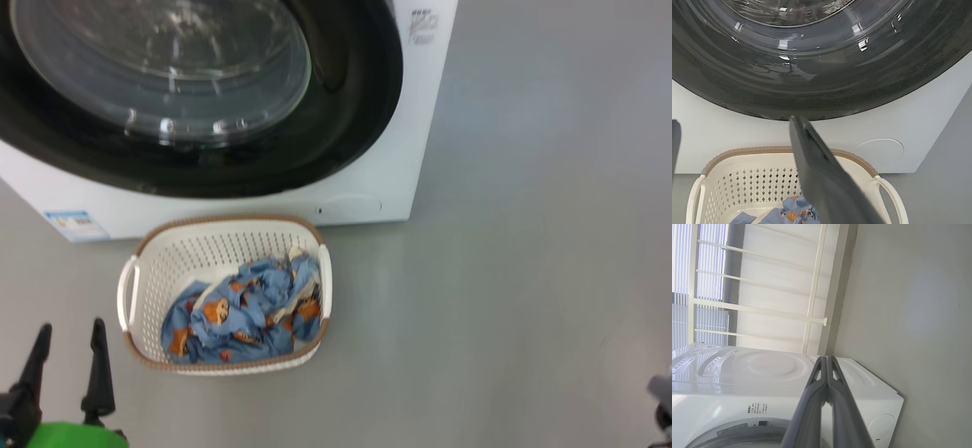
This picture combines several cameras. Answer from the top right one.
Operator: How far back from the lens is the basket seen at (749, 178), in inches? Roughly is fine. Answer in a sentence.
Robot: In this image, the depth of the basket seen at (749, 178) is roughly 19 in.
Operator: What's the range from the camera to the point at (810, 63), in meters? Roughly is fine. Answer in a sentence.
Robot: The camera sees the point at (810, 63) at a depth of 0.37 m.
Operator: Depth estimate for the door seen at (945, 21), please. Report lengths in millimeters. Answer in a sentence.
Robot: The door seen at (945, 21) sits 346 mm from the camera.
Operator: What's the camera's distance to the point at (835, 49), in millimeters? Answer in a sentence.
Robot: The point at (835, 49) appears at a camera distance of 375 mm.
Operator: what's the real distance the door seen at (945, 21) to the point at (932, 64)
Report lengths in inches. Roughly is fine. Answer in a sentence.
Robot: The door seen at (945, 21) and the point at (932, 64) sit about 2 in from each other.
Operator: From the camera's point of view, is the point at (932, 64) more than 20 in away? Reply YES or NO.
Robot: NO
